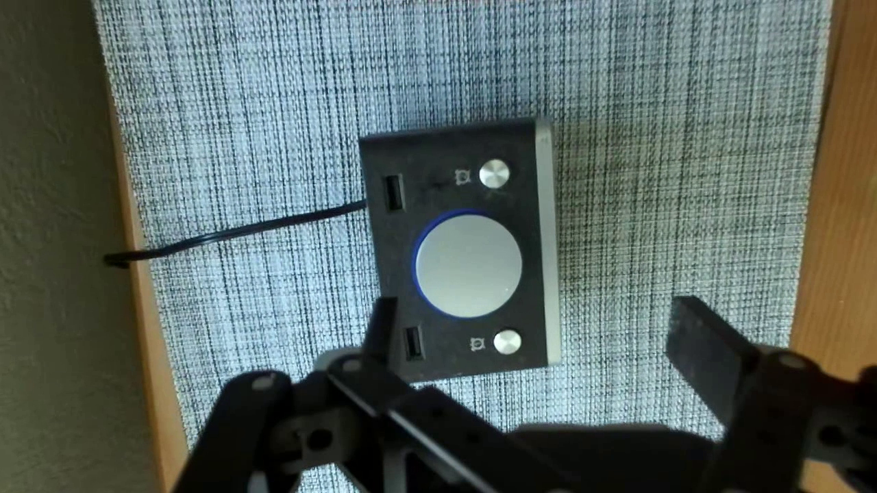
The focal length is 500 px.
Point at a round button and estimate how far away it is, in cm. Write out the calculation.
Pixel: (467, 261)
Endpoints: (414, 265), (521, 265)
Size in pixels = 521 - 414 = 107 px
Physical size ≈ 3.8 cm
Depth = focal length × physical size / size in pixels = 500 × 3.8 / 107 = 17.8 cm
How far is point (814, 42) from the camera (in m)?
0.229
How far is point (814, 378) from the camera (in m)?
0.110
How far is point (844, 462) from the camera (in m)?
0.114
